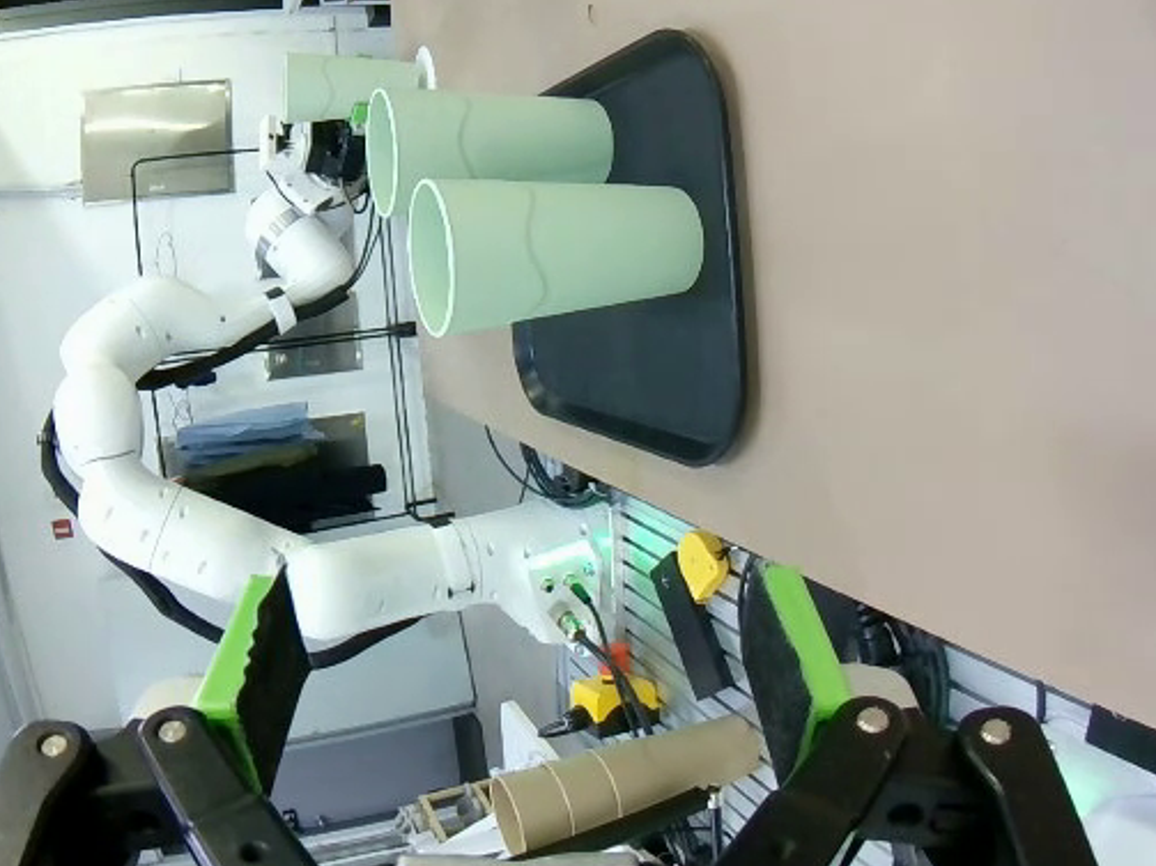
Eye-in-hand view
At full length, the mint-green cup at pixel (504, 253) measures close to 17.2 cm.
Measured across, the mint-green cup at pixel (504, 253) comes to 7.1 cm.
